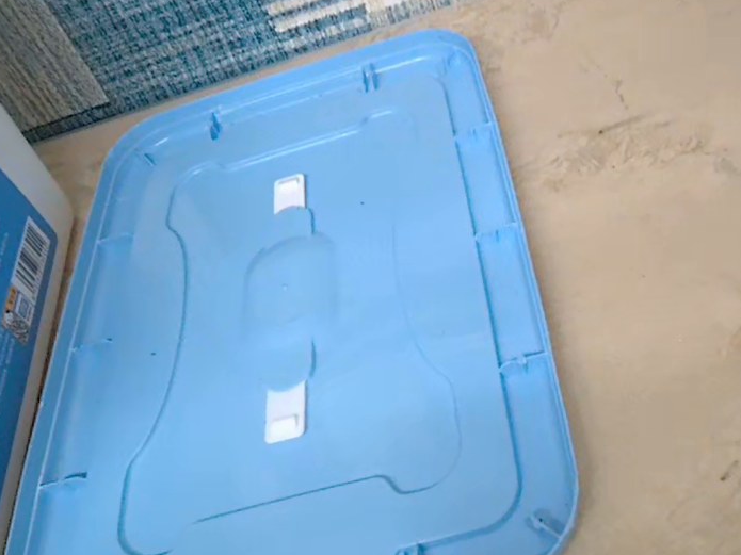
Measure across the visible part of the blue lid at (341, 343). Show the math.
Physical size ≈ 25.2 cm
Endpoints: (41, 408), (540, 300)
Apparent size = √((540 - 41)² + (408 - 300)²) = 511 px
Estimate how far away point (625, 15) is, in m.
0.445
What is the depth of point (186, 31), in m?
0.526
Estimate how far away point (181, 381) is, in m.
0.356
